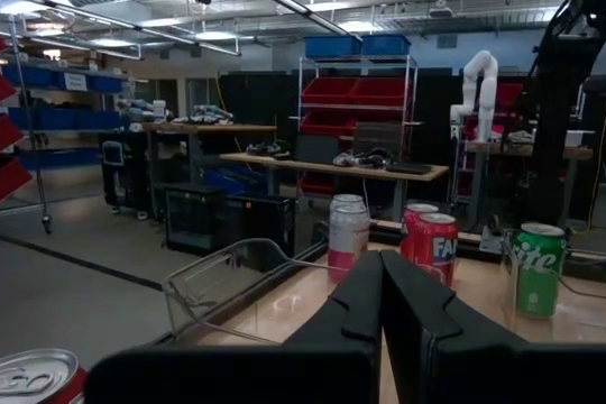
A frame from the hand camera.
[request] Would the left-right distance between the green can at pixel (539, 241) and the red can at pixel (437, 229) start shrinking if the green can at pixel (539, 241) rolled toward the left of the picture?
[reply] yes
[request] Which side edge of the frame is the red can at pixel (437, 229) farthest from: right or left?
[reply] left
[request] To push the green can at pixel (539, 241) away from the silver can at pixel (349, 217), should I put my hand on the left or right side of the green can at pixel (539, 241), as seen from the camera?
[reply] left
